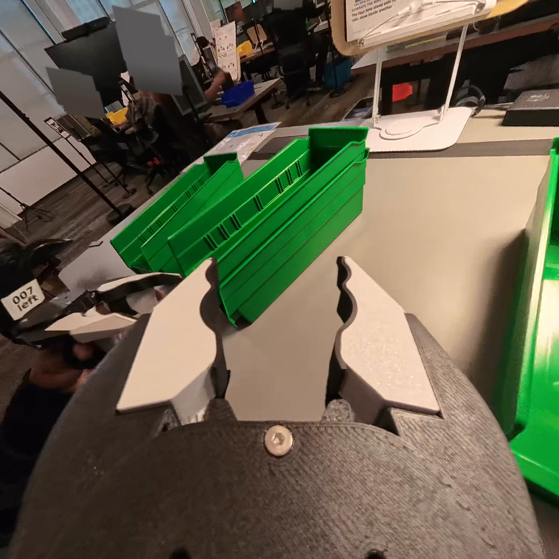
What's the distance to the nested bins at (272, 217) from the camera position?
The depth of the nested bins at (272, 217) is 263 millimeters.

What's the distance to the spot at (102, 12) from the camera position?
The depth of the spot at (102, 12) is 4916 millimeters.

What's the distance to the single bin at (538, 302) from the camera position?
The depth of the single bin at (538, 302) is 145 millimeters.

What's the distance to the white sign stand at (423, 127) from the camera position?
The depth of the white sign stand at (423, 127) is 490 millimeters.

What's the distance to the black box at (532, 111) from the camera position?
The depth of the black box at (532, 111) is 382 millimeters.

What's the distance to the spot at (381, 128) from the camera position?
The depth of the spot at (381, 128) is 538 millimeters.

